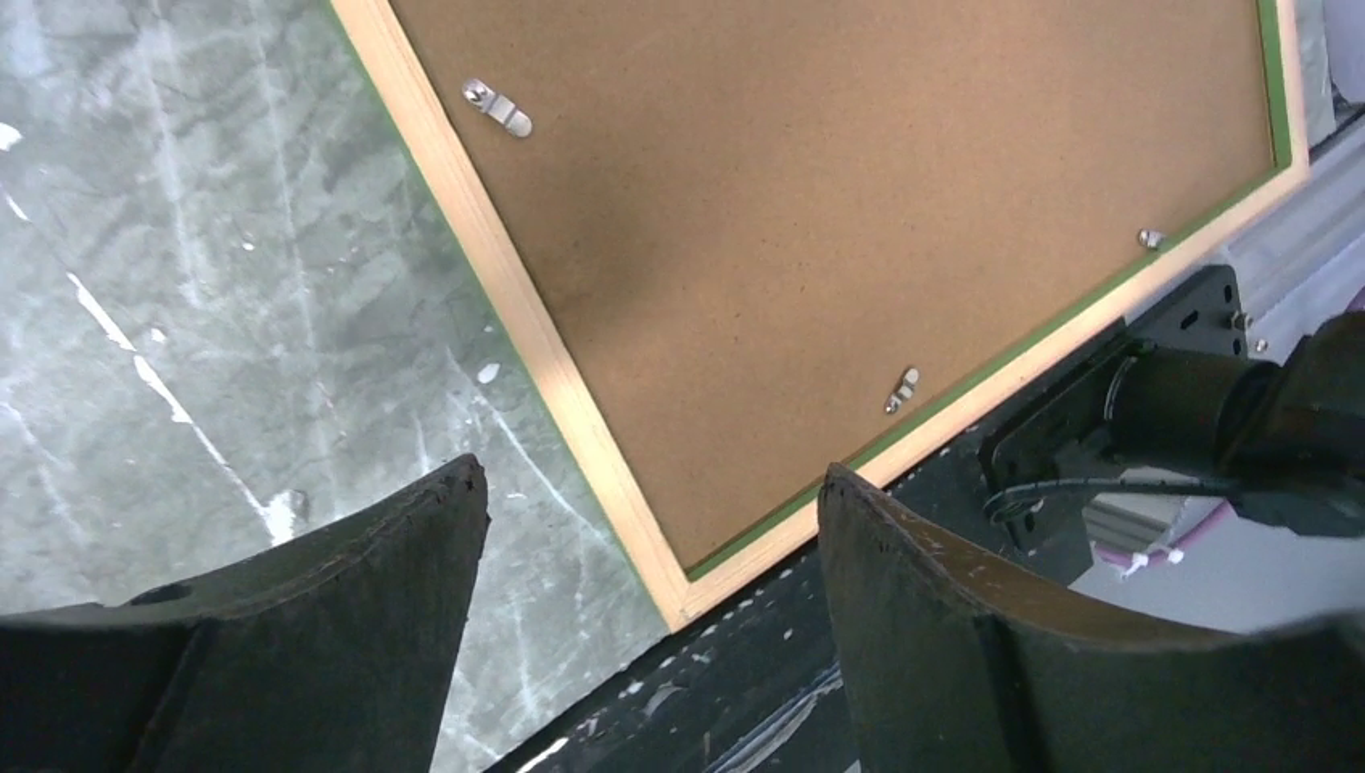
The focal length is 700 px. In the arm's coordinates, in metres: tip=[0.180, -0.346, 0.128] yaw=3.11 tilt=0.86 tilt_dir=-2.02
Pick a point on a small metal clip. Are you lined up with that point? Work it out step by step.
Small metal clip: pixel (494, 105)
Going straight down, the gripper lands at: (541, 409)
Error right in the picture: about -0.013 m
Error up in the picture: about 0.098 m
Picture right, in the arm's axes = (cos(yaw), sin(yaw)) = (cos(3.11), sin(3.11)) = (-1.000, 0.032)
Picture up, in the arm's axes = (-sin(yaw), cos(yaw)) = (-0.032, -1.000)
Move = error right * picture right + error up * picture up = -0.013 * (-1.000, 0.032) + 0.098 * (-0.032, -1.000) = (0.010, -0.098) m
New position = tip + move = (0.180, -0.346) + (0.010, -0.098) = (0.190, -0.444) m
Length of the move = sqrt(0.010^2 + (-0.098)^2) = 0.099 m
Lined up (within 0.02 m)? 0.099 >= 0.02, so no
